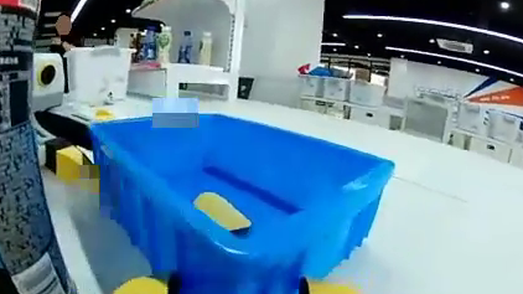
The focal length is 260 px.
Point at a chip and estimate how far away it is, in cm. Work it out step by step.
Pixel: (222, 212)
Endpoints: (198, 194), (245, 229)
Apparent size = sqrt((245 - 198)**2 + (229 - 194)**2) = 59 px
Real size ~ 4.7 cm
Depth = focal length * real size / apparent size = 260 * 4.7 / 59 = 20.7 cm
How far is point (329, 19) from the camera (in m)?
5.004
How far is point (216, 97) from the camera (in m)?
1.372
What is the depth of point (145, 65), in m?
1.090
